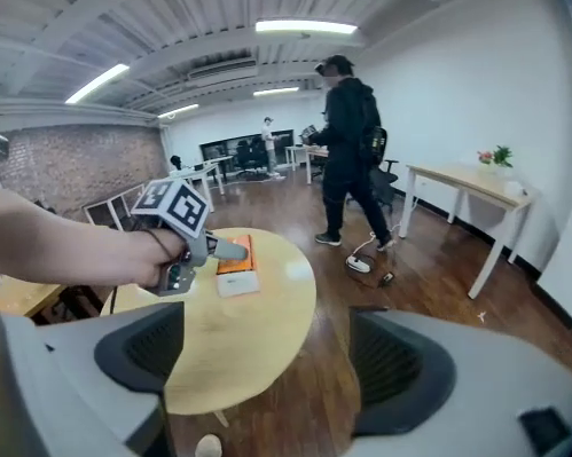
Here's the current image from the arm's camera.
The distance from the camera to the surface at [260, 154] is 4.79 meters.
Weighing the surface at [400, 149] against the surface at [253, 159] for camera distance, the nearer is the surface at [400, 149].
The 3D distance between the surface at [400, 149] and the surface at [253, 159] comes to 3.83 meters.
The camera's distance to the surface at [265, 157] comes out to 4.87 meters.
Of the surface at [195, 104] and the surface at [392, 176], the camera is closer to the surface at [392, 176].
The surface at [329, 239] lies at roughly 1.73 meters from the camera.
